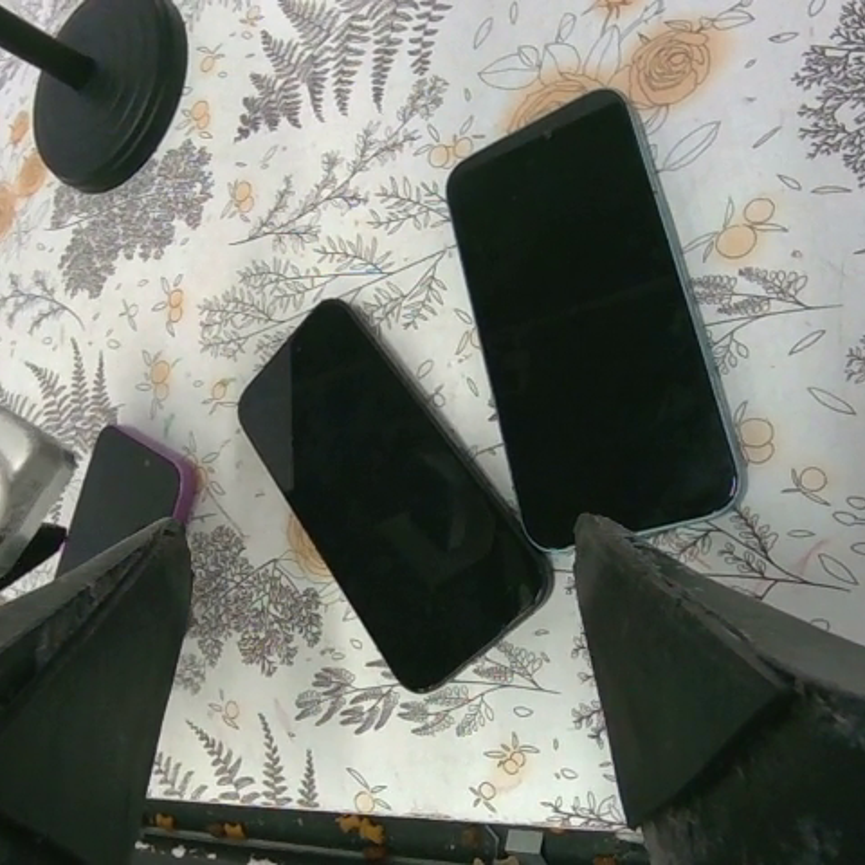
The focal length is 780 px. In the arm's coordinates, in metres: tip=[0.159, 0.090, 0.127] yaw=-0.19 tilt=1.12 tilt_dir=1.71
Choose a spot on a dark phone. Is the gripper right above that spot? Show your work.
Dark phone: pixel (141, 478)
Where the gripper would land: (598, 544)
Offset right in the image ~ -0.213 m
Offset up in the image ~ 0.031 m
Image right, in the arm's axes = (cos(yaw), sin(yaw)) = (cos(-0.19), sin(-0.19)) = (0.982, -0.189)
Image up, in the arm's axes = (-sin(yaw), cos(yaw)) = (0.189, 0.982)
Move = offset right * image right + offset up * image up = -0.213 * (0.982, -0.189) + 0.031 * (0.189, 0.982) = (-0.203, 0.071) m
New position = tip + move = (0.159, 0.090) + (-0.203, 0.071) = (-0.044, 0.161) m
Distance to move = sqrt((-0.203)**2 + 0.071**2) = 0.215 m
Lined up (within 0.02 m)? 0.215 >= 0.02, so no
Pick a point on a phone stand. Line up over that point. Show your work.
Phone stand: pixel (116, 54)
Where the gripper would land: (598, 544)
Offset right in the image ~ -0.238 m
Offset up in the image ~ 0.254 m
Image right, in the arm's axes = (cos(yaw), sin(yaw)) = (cos(-0.19), sin(-0.19)) = (0.982, -0.189)
Image up, in the arm's axes = (-sin(yaw), cos(yaw)) = (0.189, 0.982)
Move = offset right * image right + offset up * image up = -0.238 * (0.982, -0.189) + 0.254 * (0.189, 0.982) = (-0.186, 0.294) m
New position = tip + move = (0.159, 0.090) + (-0.186, 0.294) = (-0.027, 0.384) m
Distance to move = sqrt((-0.186)**2 + 0.294**2) = 0.348 m
Already lined up (within 0.02 m)? 0.348 >= 0.02, so no
